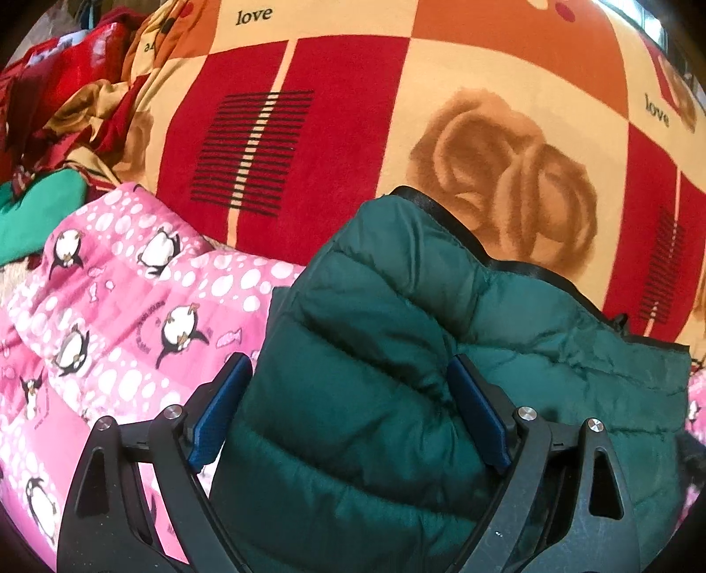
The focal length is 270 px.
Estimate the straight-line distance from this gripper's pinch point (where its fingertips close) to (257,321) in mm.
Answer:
89

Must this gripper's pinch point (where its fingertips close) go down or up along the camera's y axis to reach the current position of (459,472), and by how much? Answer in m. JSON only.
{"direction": "down", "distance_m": 0.027}

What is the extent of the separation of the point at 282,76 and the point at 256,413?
0.307 m

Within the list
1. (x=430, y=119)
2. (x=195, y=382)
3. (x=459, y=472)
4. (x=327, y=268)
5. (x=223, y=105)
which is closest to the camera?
(x=459, y=472)

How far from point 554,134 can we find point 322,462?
11.68 inches

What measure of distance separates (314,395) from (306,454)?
0.070 feet

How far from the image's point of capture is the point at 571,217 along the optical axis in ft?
0.610

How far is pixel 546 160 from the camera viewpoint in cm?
17.8

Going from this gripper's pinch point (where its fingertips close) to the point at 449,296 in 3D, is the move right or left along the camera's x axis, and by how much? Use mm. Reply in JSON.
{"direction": "right", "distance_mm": 47}

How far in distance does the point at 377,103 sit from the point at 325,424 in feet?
0.816

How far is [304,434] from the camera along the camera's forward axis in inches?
3.17

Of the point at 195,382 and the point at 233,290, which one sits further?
the point at 233,290

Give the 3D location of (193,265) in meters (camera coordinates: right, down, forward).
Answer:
(-0.142, -0.022, 0.217)

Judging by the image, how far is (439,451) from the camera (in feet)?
0.258

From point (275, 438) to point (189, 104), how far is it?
364mm

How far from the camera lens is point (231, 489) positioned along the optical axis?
0.215ft

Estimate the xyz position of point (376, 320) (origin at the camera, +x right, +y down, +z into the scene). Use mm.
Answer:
(10, 12, 108)

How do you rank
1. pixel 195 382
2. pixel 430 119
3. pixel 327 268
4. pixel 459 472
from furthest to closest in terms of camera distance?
pixel 430 119, pixel 195 382, pixel 327 268, pixel 459 472

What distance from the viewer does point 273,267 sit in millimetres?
226

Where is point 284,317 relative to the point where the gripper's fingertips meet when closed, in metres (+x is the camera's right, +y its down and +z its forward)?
(-0.027, -0.023, -0.019)

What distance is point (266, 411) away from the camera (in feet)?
0.279

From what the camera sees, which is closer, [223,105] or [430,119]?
[430,119]

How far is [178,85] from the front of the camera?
23.2cm

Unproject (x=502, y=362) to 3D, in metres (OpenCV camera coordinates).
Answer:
(0.074, 0.035, 0.114)

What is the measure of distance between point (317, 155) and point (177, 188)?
174 mm

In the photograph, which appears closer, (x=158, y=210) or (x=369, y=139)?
(x=369, y=139)

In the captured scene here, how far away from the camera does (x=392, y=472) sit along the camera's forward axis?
0.242 ft
